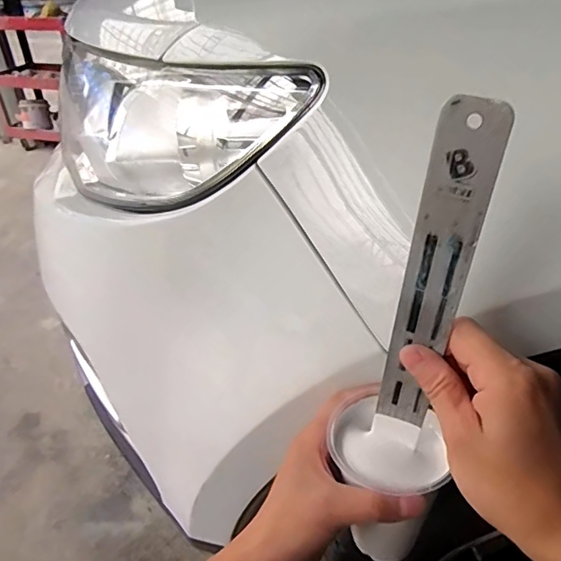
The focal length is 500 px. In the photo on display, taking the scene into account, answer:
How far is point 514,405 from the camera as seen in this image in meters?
0.245

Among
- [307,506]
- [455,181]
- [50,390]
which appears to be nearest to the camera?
[455,181]

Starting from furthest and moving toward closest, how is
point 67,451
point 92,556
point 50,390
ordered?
point 50,390 > point 67,451 > point 92,556

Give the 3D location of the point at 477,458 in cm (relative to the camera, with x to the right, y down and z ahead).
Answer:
(10.2, 9.2, 25.6)

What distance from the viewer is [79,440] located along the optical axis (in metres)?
1.227

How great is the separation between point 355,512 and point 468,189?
0.205 m

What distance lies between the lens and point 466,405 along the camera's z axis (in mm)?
270

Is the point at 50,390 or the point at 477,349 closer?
the point at 477,349

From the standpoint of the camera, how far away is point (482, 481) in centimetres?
25.4

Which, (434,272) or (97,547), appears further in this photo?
(97,547)

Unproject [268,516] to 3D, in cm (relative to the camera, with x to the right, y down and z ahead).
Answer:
(-0.8, 15.4, 32.5)

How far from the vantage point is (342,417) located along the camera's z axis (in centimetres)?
36.3

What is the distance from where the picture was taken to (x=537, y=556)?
0.779 feet

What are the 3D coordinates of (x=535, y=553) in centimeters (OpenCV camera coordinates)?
(12.2, 13.1, 23.8)

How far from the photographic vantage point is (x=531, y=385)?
24.9 cm

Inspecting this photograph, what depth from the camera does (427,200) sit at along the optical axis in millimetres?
248

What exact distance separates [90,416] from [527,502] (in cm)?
130.6

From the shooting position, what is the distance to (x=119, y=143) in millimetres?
581

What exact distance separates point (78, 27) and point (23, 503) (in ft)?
3.249

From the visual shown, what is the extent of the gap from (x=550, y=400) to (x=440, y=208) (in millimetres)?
113

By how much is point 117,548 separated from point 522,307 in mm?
1011

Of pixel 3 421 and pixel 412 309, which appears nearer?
pixel 412 309

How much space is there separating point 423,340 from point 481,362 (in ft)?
0.118
